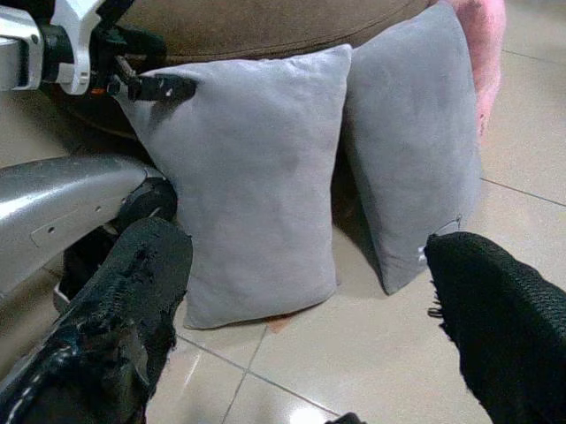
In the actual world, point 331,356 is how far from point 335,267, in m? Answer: The distance is about 0.155 meters.
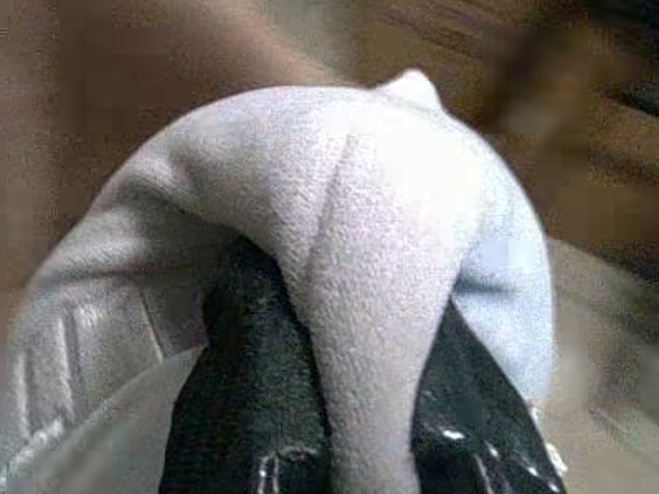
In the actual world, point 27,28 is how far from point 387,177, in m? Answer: The distance is about 0.540 meters.
